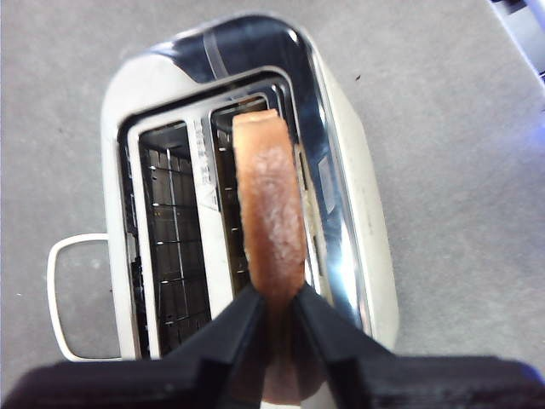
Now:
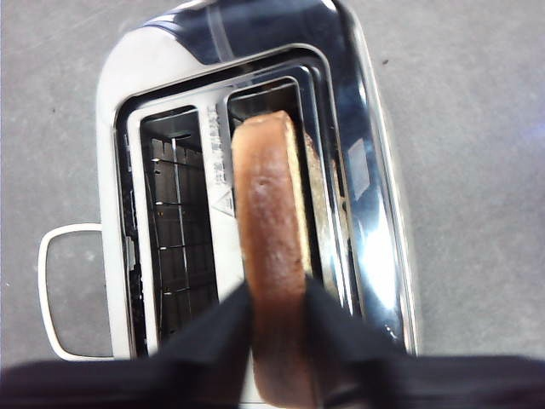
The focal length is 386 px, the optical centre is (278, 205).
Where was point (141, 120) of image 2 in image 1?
[140, 134]
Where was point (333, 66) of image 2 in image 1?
[294, 85]
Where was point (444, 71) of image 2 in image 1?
[409, 83]
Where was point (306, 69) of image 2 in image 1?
[275, 88]
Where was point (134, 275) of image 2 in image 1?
[136, 269]
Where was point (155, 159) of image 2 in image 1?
[152, 167]
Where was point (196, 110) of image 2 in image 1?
[185, 124]
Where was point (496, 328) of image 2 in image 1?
[465, 313]
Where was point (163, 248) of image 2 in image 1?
[160, 243]
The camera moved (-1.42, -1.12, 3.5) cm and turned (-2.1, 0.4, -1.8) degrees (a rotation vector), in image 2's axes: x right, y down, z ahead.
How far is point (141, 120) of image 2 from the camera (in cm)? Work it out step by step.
Same point in image 1: (140, 134)
Lens distortion: small
Without the rotation = (140, 134) rotated by (2.1, -0.4, 1.8) degrees = (138, 115)
Disparity in y = 115 - 120 = -5 px, too small to triangulate
Depth ≈ 21.5 cm
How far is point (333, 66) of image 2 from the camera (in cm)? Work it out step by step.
Same point in image 1: (294, 85)
Lens distortion: small
Without the rotation = (294, 85) rotated by (2.1, -0.4, 1.8) degrees = (296, 70)
Disparity in x = 296 - 333 = -37 px
Pixels from centre = 296 - 278 = 18 px
Depth = (focal length × move right - pixels from centre × move ahead) / disparity = (386 × (-1.42) - 18 × 3.5) / (-37) = (-548.12 - 63) / (-37) = -611.12 / (-37) = 16.5 cm
